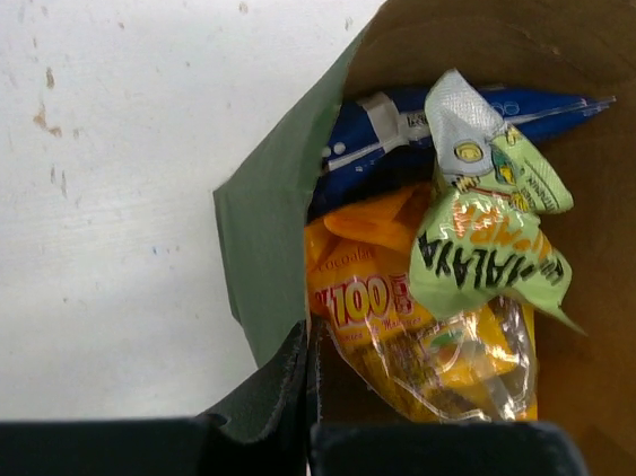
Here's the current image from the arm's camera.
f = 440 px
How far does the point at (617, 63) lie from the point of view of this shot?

About 16.3 cm.

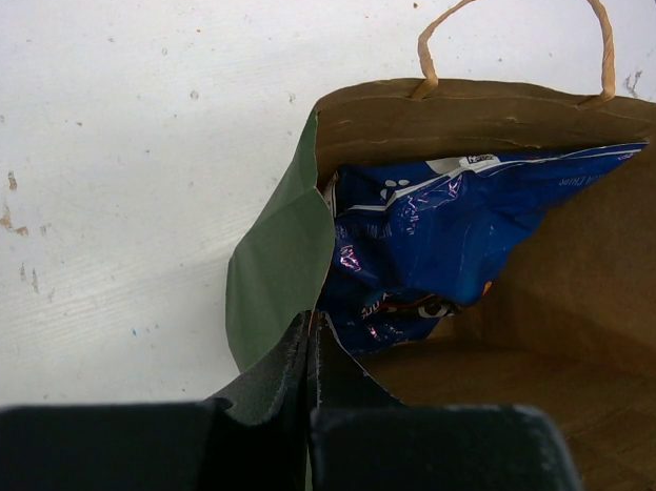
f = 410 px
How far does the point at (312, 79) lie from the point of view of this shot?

About 40.6 cm.

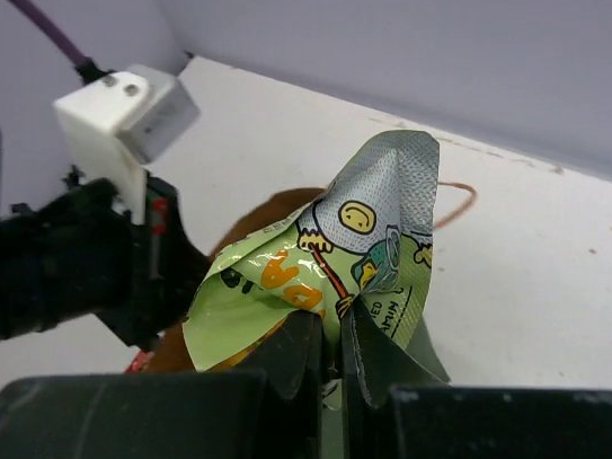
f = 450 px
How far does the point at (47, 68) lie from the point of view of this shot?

About 67.7 cm.

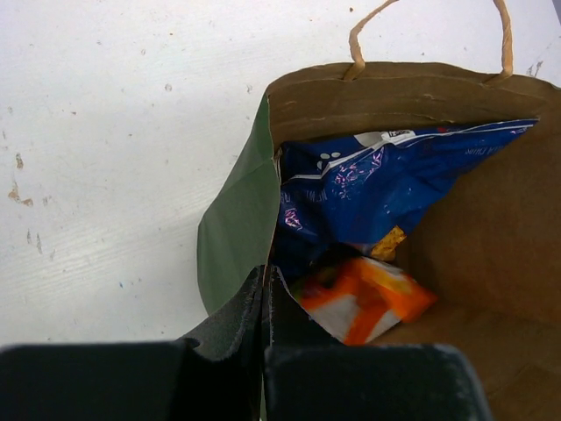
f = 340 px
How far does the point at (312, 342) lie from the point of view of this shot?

About 7.3 cm.

